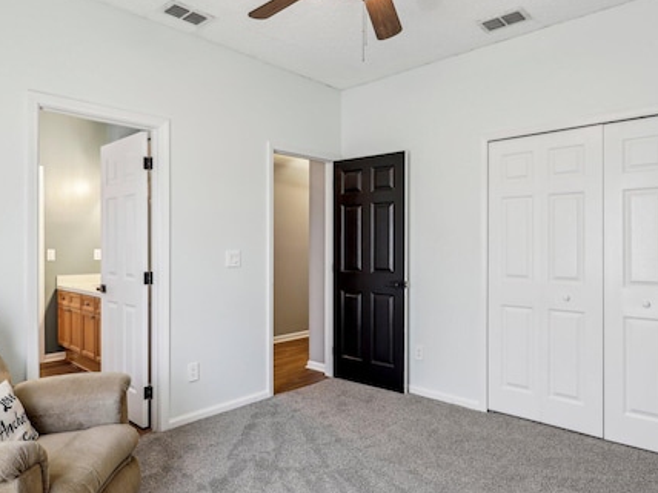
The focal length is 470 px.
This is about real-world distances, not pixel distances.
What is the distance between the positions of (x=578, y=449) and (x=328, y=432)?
1541mm

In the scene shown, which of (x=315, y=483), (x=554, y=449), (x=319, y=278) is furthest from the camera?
(x=319, y=278)

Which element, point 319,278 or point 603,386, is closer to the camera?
point 603,386

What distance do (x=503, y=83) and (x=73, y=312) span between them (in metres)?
4.35

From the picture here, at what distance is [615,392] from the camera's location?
3017 millimetres

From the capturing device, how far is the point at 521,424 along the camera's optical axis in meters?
3.28

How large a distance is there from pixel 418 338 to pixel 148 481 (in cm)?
232

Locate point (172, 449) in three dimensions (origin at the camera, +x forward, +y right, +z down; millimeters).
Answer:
(2798, -953, 1235)

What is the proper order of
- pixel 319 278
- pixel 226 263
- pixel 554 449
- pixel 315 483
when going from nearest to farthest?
pixel 315 483 < pixel 554 449 < pixel 226 263 < pixel 319 278

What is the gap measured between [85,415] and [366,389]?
8.11 ft

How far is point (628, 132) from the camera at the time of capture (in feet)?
9.72

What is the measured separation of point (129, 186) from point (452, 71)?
262 centimetres

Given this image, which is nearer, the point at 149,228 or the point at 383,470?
the point at 383,470

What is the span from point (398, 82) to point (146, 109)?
2.15m

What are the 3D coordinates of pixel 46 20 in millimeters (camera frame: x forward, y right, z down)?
(2561, -1597, -1278)

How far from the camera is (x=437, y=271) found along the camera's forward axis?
3.81 m

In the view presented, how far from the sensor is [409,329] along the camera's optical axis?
3971 mm

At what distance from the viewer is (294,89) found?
4029 mm

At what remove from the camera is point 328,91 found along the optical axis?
436 centimetres

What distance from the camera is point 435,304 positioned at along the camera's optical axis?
383 centimetres

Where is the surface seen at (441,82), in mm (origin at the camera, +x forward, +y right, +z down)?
(3776, 903, -1323)

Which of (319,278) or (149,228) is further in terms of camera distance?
(319,278)

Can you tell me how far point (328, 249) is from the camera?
4460mm
